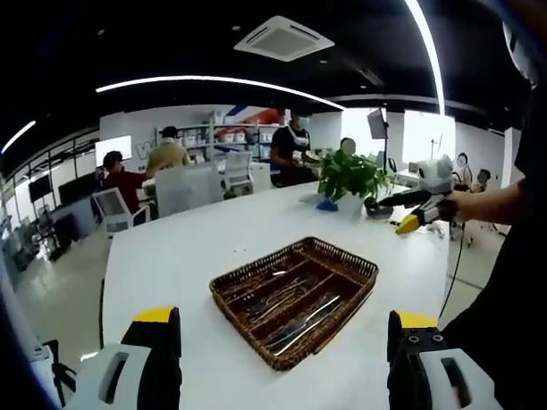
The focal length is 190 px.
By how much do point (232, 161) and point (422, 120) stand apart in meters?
4.65

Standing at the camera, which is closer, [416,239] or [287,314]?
[287,314]

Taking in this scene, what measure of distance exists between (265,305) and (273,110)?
5.64m

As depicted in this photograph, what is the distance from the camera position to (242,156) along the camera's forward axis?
2.97m

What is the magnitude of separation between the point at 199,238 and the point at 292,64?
3.98m

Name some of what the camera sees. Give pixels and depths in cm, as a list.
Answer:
- white table (169, 256): 51.3 cm
- wicker cutlery tray (352, 288): 37.9 cm
- potted plant (350, 174): 77.7 cm

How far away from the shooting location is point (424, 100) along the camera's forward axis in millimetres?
3052

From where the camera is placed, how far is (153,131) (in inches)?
143.86

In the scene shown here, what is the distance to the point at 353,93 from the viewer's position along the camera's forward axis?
4.18 m

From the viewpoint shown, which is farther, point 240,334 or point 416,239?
point 416,239

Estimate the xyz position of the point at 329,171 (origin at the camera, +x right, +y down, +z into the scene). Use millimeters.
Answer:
(261, -158, 853)

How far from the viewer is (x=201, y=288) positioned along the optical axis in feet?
1.34

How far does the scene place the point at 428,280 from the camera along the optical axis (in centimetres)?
37.9

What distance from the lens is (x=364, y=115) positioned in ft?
14.48

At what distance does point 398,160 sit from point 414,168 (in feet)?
3.19

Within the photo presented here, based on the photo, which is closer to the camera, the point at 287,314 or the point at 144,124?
the point at 287,314

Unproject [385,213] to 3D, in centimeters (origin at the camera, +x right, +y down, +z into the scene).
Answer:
(52.4, 3.5, 77.1)

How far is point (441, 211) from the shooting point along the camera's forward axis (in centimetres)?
25.3
